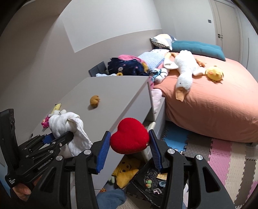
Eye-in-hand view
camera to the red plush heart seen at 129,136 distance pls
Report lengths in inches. About 4.3 inches.
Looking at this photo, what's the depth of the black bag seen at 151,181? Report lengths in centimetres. About 65.7 centimetres.
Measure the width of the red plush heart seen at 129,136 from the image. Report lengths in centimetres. About 3.9 centimetres.
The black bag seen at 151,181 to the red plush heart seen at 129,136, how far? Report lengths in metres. About 0.830 metres.
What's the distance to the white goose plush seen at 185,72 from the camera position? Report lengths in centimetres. About 73.7 centimetres.
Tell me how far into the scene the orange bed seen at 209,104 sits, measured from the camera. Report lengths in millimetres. About 591 millimetres.
